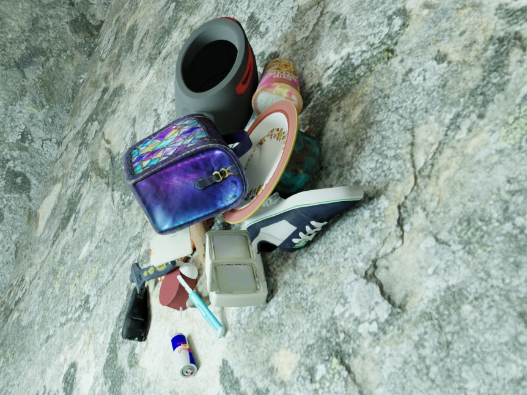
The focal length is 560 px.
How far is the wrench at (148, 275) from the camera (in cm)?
123.9
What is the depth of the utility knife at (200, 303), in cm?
103.2
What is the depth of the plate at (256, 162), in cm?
95.1
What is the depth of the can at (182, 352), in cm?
105.3
